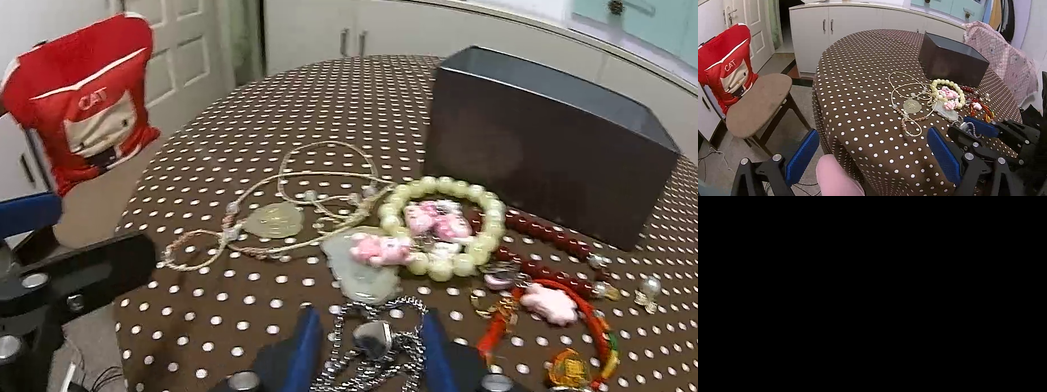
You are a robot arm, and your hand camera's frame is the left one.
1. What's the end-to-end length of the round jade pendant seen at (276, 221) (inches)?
around 1.2 in
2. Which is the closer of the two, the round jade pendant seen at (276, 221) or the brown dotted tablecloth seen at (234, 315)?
the brown dotted tablecloth
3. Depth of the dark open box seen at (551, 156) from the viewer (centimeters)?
around 15.8 cm
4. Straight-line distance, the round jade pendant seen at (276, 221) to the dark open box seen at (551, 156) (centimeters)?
around 14.1 cm
